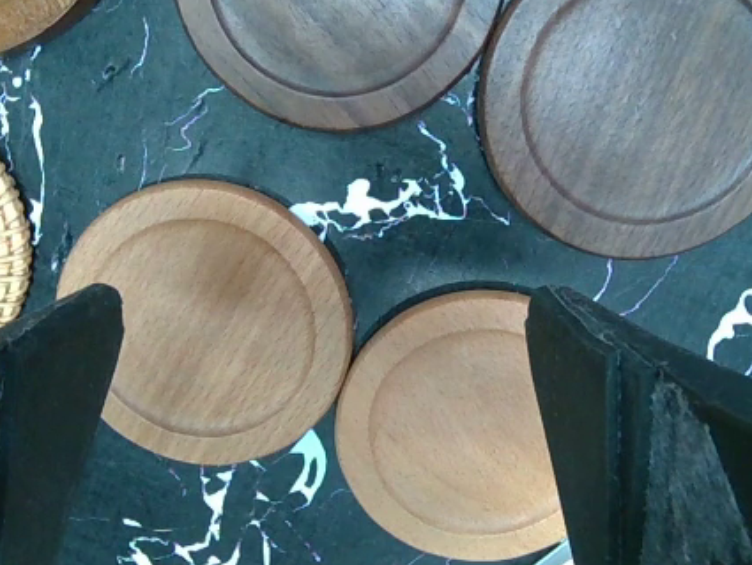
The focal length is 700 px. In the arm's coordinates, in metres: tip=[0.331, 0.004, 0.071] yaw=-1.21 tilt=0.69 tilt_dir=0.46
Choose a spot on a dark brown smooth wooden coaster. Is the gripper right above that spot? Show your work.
Dark brown smooth wooden coaster: at (648, 71)
Going straight down, the gripper lands at: (342, 238)
Error right in the image: about 0.083 m
Error up in the image: about 0.049 m
Image right, in the arm's axes = (cos(yaw), sin(yaw)) = (cos(-1.21), sin(-1.21)) = (0.353, -0.936)
Image up, in the arm's axes = (-sin(yaw), cos(yaw)) = (0.936, 0.353)
Move = error right * image right + error up * image up = 0.083 * (0.353, -0.936) + 0.049 * (0.936, 0.353) = (0.075, -0.060) m
Target = tip + move = (0.331, 0.004) + (0.075, -0.060) = (0.406, -0.056) m
Length of the move = sqrt(0.075^2 + (-0.060)^2) = 0.096 m
Lined up (within 0.02 m)? 0.096 >= 0.02, so no
